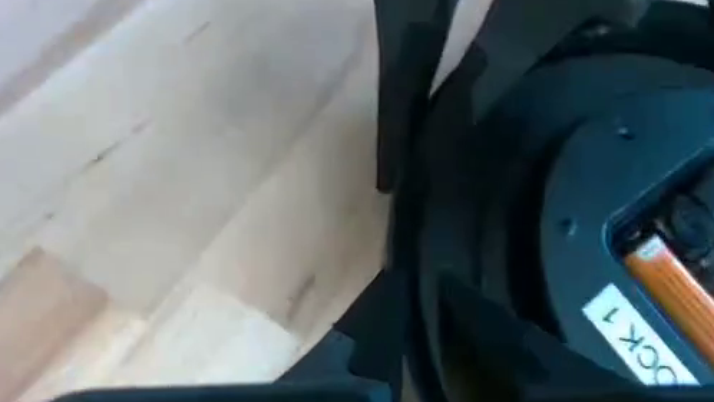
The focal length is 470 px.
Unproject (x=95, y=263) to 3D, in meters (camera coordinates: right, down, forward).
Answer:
(-0.084, 0.020, 0.153)

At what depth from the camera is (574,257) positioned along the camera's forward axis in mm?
114

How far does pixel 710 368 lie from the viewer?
10.3cm

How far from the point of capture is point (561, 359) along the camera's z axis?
63 millimetres

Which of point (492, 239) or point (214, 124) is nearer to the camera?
point (492, 239)

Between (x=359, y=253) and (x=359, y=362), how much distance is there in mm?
99

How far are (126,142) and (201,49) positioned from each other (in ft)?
0.159

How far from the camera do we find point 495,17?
11.9cm

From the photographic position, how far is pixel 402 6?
0.431 feet

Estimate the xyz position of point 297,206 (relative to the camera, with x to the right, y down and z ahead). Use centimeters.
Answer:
(-2.1, 0.2, 16.7)

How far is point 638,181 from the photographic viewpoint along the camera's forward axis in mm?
120

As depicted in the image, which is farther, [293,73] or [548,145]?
[293,73]

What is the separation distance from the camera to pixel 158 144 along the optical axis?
0.564ft

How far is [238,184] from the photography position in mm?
169

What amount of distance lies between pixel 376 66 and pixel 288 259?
8.9cm

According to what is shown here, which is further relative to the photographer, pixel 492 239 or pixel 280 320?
pixel 280 320

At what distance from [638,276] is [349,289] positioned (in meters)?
0.087

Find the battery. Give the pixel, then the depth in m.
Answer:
[694,310], 0.107 m
